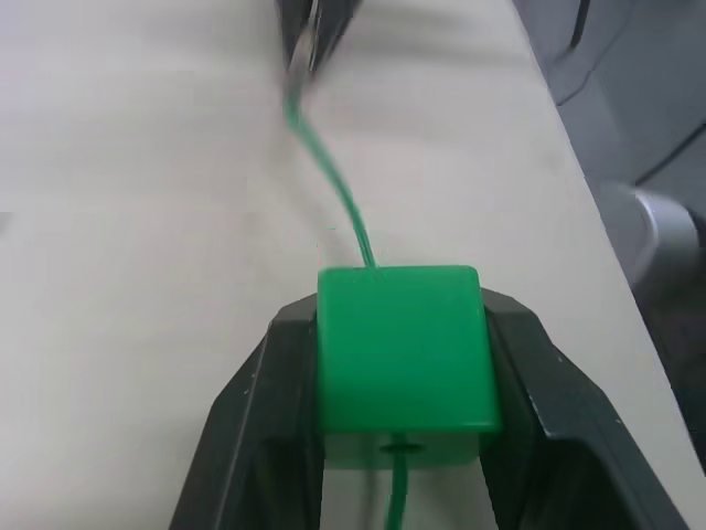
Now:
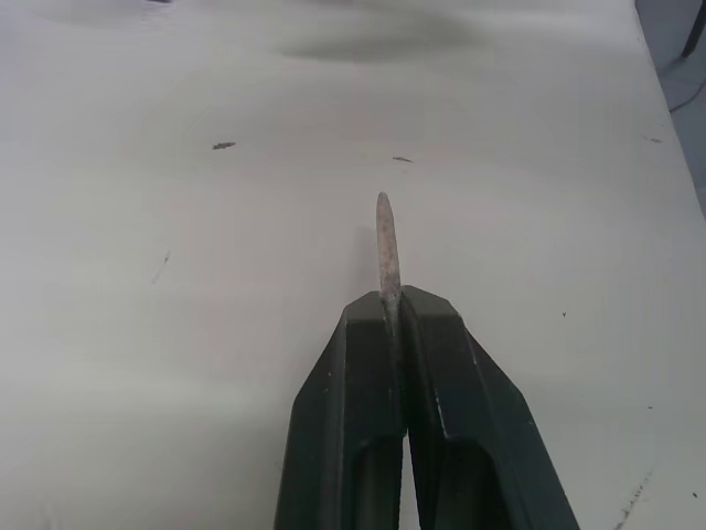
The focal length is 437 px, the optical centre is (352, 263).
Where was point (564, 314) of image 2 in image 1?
hidden
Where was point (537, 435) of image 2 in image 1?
on the gripper
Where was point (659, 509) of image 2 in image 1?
out of view
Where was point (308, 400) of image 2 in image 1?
on the gripper
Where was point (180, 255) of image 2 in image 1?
out of view
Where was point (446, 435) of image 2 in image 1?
on the gripper
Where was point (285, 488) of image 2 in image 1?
on the gripper
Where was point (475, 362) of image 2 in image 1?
on the gripper
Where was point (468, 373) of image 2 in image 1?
on the gripper
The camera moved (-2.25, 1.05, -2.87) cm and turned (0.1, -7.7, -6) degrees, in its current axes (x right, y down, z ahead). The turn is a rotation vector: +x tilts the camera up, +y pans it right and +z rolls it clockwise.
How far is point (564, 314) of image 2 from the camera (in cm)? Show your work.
Match in image 1: hidden, so can't triangulate
Depth ~ 12.3 cm
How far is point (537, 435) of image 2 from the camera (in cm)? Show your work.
Match in image 1: it moves with the camera, so can't triangulate
Depth ~ 6.1 cm
